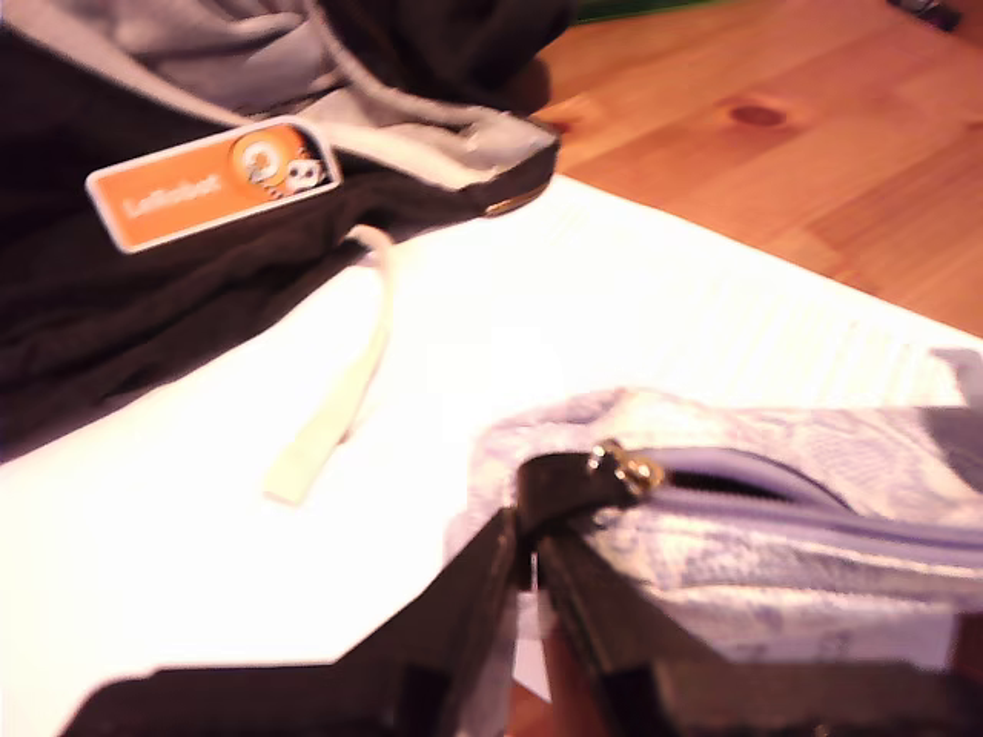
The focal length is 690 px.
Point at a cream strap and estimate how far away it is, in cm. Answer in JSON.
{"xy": [287, 482], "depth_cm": 24.0}
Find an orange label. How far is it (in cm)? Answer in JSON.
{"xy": [158, 198], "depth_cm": 30.3}
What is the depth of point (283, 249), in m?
0.277
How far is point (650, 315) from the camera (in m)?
0.287
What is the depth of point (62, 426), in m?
0.254
